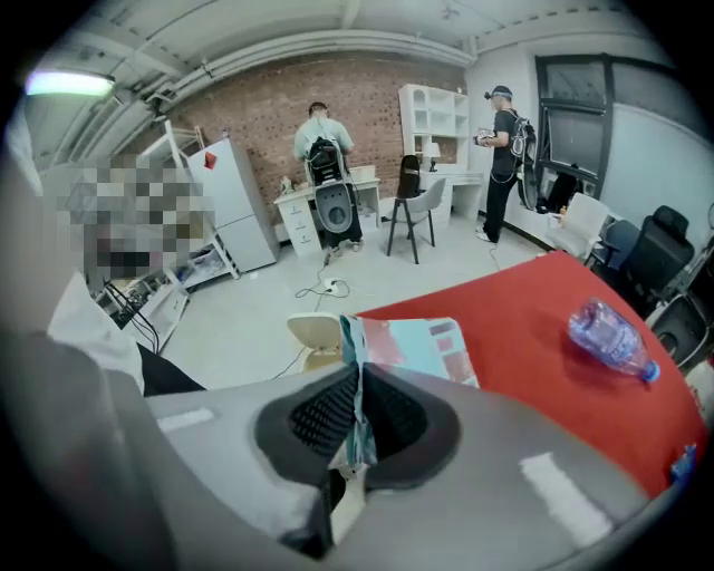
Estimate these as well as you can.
Operator: Which sits closer to the camera, the spot at (211, 200) or the spot at (335, 133), in this frame? Answer in a sentence.
Robot: Looking at the spot at (211, 200) and the spot at (335, 133), what sits nearer the lens is the spot at (335, 133).
Operator: Which sits closer to the camera, the spot at (357, 276) or the spot at (299, 354), in this frame? Answer in a sentence.
Robot: Looking at the spot at (357, 276) and the spot at (299, 354), what sits nearer the lens is the spot at (299, 354).
Operator: Which sits closer to the camera, the spot at (322, 281) or the spot at (270, 213), in this frame? Answer in a sentence.
Robot: Looking at the spot at (322, 281) and the spot at (270, 213), what sits nearer the lens is the spot at (322, 281).
Operator: What's the camera depth reading for the spot at (343, 141)? Answer in a sentence.
Robot: The camera sees the spot at (343, 141) at a depth of 1.18 m.
Operator: The spot at (299, 354) and the spot at (211, 200): distance? Reply in plain English.
Robot: Straight-line distance, the spot at (299, 354) to the spot at (211, 200): 1.82 m.
Operator: how far between the spot at (335, 133) and the spot at (357, 276)
Answer in a sentence.
Robot: Between the spot at (335, 133) and the spot at (357, 276), the distance is 1.30 m.
